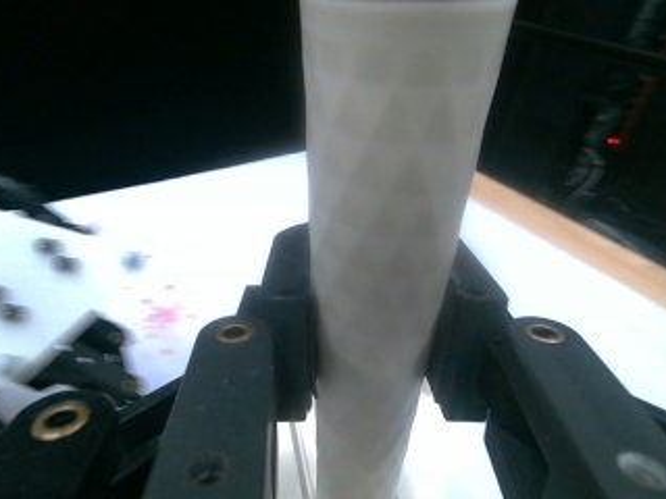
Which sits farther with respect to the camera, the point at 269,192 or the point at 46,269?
the point at 269,192

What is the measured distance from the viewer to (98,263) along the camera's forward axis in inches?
5.58

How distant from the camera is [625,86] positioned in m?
1.626

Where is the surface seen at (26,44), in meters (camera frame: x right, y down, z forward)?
(-0.328, -0.219, 0.475)

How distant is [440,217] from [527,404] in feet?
0.093

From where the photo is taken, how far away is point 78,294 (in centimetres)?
13.3

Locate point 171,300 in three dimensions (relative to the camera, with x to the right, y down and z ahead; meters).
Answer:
(-0.112, 0.036, 0.313)

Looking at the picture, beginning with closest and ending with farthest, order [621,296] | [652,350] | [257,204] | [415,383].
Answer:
[415,383] < [652,350] < [621,296] < [257,204]

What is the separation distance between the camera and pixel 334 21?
0.052 m

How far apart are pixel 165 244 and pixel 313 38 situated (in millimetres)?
339

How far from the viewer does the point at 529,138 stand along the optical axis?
55.21 inches

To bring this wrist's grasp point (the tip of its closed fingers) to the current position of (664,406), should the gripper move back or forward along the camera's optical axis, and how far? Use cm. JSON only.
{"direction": "forward", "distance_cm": 16.6}

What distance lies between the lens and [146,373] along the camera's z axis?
0.262 m

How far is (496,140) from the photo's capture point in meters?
1.400

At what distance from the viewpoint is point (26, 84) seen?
1.612 ft

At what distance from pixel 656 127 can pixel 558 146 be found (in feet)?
1.462

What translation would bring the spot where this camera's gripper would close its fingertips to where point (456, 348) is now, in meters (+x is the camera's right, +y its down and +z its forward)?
(0.015, 0.011, -0.033)

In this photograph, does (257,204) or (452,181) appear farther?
(257,204)

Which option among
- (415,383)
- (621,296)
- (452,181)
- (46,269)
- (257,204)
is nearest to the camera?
(452,181)

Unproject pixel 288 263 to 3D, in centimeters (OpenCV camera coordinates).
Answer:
(-0.9, 0.3, 9.0)

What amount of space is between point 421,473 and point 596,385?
194 mm

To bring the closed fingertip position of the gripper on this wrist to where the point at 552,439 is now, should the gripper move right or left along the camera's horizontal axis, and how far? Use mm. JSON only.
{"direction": "right", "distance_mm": 20}

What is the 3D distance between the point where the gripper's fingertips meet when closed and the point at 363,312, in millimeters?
39

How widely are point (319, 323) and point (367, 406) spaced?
2.0 centimetres

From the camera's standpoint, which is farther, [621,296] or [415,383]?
[621,296]

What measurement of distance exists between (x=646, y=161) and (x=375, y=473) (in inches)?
76.86

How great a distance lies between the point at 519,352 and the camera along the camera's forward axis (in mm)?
68
